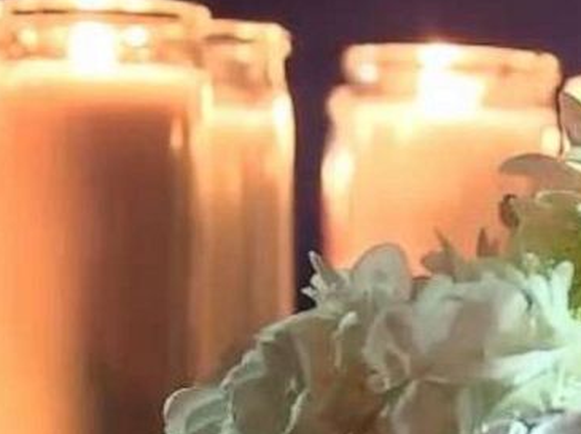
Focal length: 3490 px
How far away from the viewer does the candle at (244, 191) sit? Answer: The distance between the camera and the candle at (244, 191) comes out to 1.061 m.
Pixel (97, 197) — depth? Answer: By my estimate, pixel (97, 197) is 0.948 m from the camera.
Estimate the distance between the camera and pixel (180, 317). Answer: Pixel (180, 317) is at a depth of 0.956 m.
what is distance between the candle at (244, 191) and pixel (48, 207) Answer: Going straight from the candle at (244, 191) to pixel (48, 207) covers 0.123 m.
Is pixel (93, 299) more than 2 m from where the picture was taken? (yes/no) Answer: no
